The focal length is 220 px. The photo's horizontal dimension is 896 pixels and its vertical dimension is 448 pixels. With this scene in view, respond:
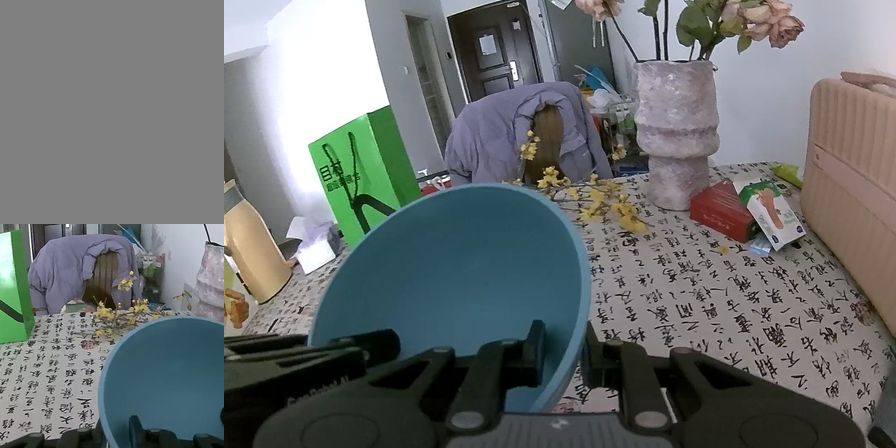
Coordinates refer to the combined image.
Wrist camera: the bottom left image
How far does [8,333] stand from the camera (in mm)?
538

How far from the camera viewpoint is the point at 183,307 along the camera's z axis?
5.399ft

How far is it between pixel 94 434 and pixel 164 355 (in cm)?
11.6

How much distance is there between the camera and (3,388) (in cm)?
40.3

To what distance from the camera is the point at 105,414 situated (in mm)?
123

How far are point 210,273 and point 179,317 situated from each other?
0.39 meters

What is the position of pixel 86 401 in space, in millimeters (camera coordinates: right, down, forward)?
(-47, 117, 379)

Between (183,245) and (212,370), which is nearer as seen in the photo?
(212,370)

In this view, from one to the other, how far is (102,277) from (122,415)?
108.7 cm

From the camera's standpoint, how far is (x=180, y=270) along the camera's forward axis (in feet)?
5.53

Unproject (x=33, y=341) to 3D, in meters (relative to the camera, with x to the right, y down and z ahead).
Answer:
(-0.206, 0.009, 0.553)

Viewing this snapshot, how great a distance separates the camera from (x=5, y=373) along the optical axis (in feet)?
1.45

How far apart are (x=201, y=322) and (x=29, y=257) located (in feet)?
16.30

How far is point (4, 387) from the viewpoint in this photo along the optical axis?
0.41 metres

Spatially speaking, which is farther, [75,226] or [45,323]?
[75,226]

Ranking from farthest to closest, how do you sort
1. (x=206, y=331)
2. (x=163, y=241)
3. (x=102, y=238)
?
(x=163, y=241)
(x=102, y=238)
(x=206, y=331)

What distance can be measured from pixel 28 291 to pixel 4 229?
11.227 feet

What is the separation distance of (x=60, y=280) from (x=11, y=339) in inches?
26.85

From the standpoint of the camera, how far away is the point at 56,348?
20.72 inches

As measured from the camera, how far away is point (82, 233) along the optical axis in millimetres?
4572

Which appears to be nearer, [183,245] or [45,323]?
[45,323]

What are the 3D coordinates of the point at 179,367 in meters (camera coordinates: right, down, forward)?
(0.065, 0.030, 0.204)

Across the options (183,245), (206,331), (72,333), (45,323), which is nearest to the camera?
(206,331)
